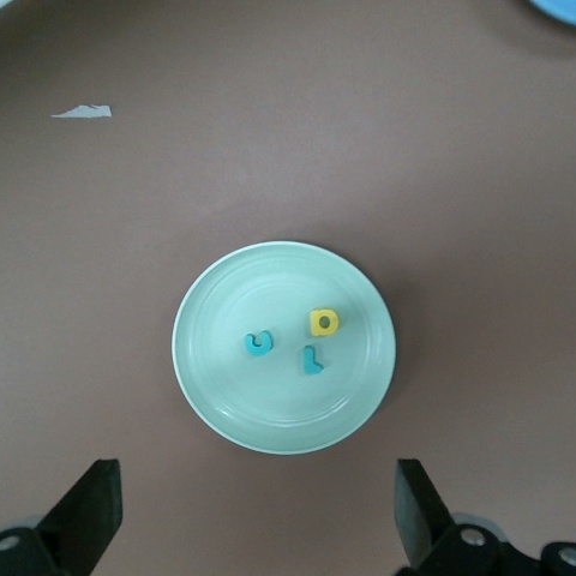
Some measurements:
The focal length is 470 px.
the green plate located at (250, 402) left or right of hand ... left
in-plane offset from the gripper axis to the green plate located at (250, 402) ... 27 mm left, 65 mm down
